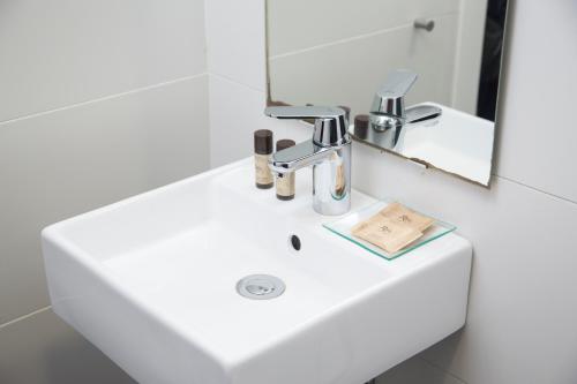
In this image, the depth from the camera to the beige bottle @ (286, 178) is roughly 1.8 m.
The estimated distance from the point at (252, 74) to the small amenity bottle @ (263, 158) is 0.2 m.
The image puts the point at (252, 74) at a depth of 1.9 m.
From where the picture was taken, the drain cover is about 1.7 m away.
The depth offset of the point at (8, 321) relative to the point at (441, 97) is 0.3 m.
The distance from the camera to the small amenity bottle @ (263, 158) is 1.8 m.
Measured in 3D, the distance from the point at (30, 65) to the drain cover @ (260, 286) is 0.4 m.
